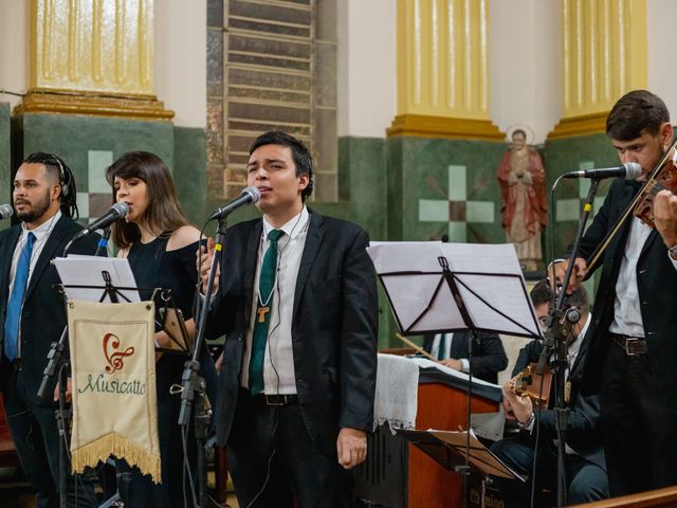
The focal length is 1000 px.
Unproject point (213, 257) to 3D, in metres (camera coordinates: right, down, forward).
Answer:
(-0.40, 0.01, 3.21)

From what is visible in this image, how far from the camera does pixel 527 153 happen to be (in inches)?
348

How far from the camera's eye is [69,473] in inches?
181

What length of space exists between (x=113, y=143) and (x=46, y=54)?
783mm

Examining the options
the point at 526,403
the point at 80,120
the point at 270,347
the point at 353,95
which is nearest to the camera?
the point at 270,347

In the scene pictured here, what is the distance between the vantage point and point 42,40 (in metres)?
7.18

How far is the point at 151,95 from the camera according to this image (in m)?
7.46

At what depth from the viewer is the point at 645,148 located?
340 cm

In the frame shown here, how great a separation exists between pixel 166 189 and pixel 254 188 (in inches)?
39.1

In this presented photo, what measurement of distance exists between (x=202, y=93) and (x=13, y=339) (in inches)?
146

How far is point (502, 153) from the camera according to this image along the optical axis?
9016 millimetres

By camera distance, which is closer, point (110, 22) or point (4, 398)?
point (4, 398)

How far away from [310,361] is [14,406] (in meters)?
2.02

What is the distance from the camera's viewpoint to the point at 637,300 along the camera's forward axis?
3.47 m

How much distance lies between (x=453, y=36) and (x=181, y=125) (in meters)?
2.57

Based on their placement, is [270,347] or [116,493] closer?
[270,347]

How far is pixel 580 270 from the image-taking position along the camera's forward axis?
3.51 metres

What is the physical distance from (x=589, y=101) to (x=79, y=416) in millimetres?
6225

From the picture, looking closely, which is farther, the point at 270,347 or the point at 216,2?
the point at 216,2

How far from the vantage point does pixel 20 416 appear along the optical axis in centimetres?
465

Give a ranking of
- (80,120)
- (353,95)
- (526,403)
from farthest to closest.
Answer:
1. (353,95)
2. (80,120)
3. (526,403)

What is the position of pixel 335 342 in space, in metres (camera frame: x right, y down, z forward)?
(-0.01, 0.29, 3.35)

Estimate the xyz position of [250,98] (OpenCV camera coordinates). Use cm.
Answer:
(-75, -131, 852)
